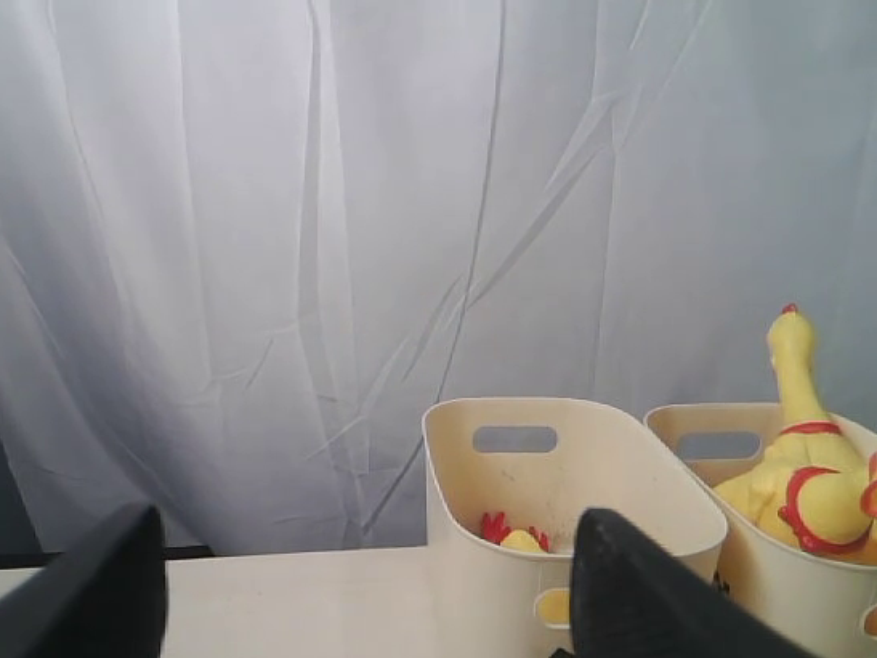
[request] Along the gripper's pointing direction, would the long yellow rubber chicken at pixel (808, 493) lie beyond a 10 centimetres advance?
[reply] yep
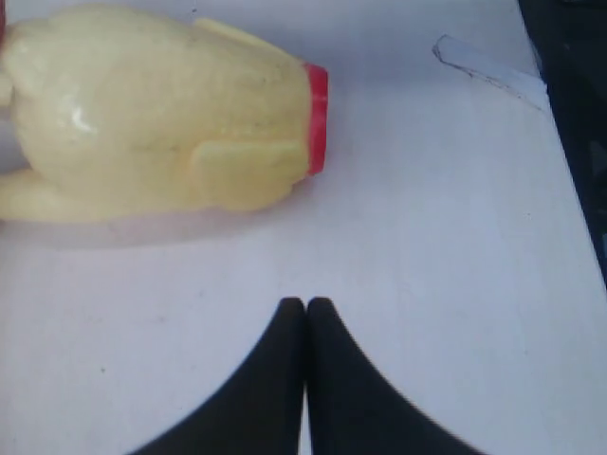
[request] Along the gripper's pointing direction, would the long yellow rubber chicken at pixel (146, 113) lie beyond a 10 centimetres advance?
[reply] nope
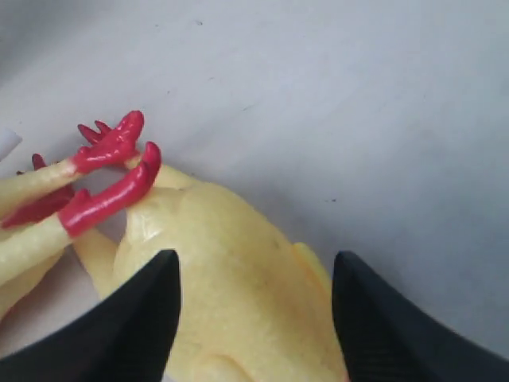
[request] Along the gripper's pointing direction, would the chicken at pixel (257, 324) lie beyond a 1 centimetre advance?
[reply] yep
